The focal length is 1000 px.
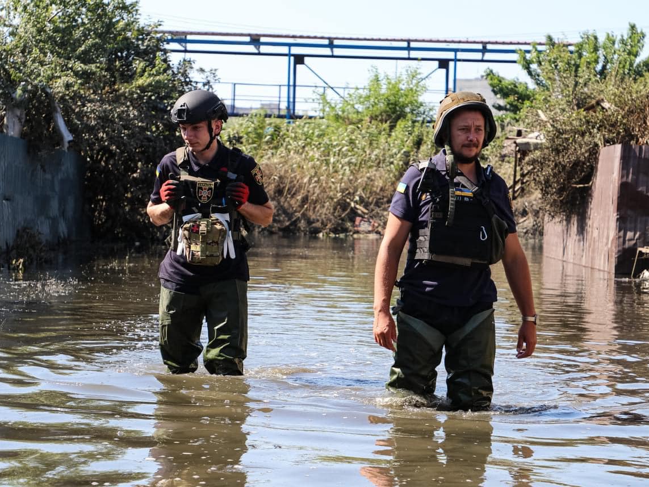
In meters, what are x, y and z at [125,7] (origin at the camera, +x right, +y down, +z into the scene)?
(-4.18, -4.95, 20.98)

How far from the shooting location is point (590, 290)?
13575 mm

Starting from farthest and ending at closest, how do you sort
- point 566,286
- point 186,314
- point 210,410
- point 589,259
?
point 589,259 > point 566,286 > point 186,314 > point 210,410

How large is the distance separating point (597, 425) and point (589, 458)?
908mm

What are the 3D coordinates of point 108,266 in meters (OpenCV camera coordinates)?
(-3.23, 0.35, 14.95)

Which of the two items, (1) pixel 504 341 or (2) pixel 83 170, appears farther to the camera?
(2) pixel 83 170

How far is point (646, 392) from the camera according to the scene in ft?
20.9

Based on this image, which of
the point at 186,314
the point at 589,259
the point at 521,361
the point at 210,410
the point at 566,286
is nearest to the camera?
the point at 210,410

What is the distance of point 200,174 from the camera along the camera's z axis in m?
5.87

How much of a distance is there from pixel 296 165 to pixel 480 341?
81.6ft

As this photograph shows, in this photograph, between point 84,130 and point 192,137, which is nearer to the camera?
point 192,137

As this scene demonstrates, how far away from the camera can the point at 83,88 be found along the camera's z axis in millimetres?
18938

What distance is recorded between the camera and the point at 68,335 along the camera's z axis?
322 inches

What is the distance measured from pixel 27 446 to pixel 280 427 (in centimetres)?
121

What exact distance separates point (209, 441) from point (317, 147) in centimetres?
2814

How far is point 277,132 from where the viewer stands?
33.6 m

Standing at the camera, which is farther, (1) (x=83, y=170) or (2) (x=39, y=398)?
(1) (x=83, y=170)

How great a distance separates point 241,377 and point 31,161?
1137 cm

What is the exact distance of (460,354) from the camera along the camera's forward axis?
519 centimetres

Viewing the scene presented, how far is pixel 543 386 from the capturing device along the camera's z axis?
21.7 ft

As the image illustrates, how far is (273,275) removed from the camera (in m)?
15.0

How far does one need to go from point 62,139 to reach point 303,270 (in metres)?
4.64

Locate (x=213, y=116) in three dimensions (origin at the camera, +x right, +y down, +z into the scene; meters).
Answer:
(-0.64, -0.73, 5.78)
